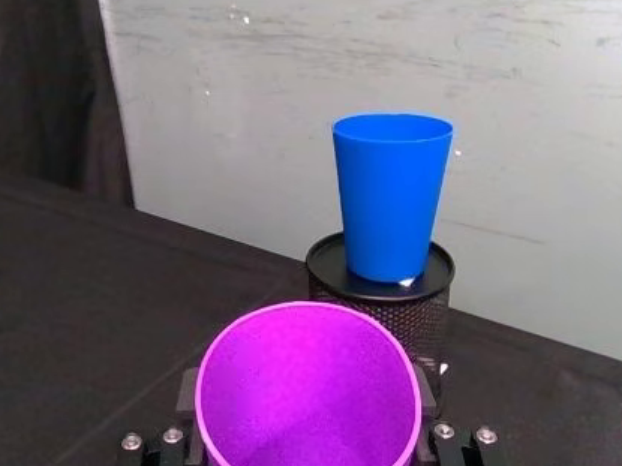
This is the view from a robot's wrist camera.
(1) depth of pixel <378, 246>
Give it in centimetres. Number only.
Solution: 32.0
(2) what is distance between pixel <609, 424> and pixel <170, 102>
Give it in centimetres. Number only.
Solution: 80.3
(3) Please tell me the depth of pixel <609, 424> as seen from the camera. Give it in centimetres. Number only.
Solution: 37.4
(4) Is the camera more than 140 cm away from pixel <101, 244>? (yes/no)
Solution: no
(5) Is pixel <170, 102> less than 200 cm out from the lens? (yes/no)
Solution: yes
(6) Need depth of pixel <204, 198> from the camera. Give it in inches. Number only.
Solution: 39.8
